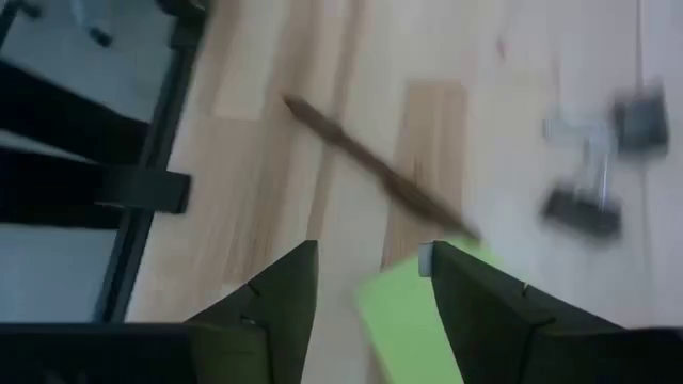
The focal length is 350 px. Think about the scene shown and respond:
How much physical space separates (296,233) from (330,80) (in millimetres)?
99

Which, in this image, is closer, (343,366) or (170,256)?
(343,366)

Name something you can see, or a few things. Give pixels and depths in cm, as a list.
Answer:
- brown pencil (404,192): 19.4 cm

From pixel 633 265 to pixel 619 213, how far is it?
27 millimetres

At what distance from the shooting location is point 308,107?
8.53 inches

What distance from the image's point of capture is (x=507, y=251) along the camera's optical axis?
182mm

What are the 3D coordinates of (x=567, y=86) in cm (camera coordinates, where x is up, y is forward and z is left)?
(6.2, 20.0, -13.1)

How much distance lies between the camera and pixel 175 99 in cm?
23.2

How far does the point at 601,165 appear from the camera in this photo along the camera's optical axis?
0.187 meters

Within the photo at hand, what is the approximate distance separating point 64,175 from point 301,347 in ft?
0.753

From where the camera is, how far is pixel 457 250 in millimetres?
97

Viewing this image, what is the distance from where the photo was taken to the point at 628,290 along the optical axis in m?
0.171

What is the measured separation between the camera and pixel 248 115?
0.222 meters

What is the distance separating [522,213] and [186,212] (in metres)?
0.195

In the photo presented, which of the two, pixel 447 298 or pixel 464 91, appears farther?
pixel 464 91

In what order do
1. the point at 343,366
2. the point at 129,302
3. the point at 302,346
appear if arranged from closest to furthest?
the point at 302,346, the point at 343,366, the point at 129,302

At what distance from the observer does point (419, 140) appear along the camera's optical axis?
20.3 cm

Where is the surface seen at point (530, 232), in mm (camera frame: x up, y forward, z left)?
(-21, 183, -100)
